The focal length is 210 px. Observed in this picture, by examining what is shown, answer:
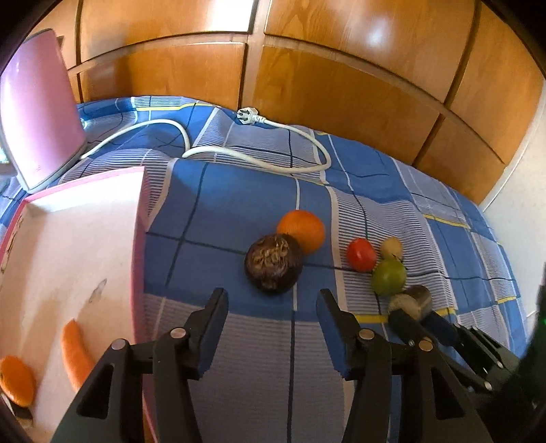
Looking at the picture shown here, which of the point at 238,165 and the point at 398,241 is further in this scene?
the point at 238,165

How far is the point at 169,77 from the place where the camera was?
0.828 feet

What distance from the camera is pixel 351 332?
75 mm

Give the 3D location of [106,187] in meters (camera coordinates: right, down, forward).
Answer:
(-0.159, -0.048, 0.153)

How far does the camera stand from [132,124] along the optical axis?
0.890 ft

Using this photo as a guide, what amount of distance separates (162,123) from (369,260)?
0.345 m

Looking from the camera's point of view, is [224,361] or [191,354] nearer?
[191,354]

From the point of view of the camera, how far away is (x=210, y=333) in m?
0.079

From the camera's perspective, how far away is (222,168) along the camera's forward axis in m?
0.196

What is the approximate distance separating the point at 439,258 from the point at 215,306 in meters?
0.271

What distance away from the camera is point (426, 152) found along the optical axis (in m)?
0.341

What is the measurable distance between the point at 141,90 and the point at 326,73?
12.95 inches

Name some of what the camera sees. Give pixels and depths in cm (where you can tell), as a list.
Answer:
- pale beige fruit (392, 247): 17.7 cm
- carrot (75, 354)
- red tomato (362, 254): 16.6 cm
- pink appliance (38, 112)
- pink box (68, 256)
- dark rough round fruit (273, 262): 13.5 cm

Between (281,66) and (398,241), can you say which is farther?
(281,66)

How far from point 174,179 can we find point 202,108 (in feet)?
0.586

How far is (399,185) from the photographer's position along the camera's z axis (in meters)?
0.278

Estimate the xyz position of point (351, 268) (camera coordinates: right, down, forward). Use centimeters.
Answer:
(7.2, 2.8, 17.6)

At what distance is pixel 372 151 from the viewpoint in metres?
0.319
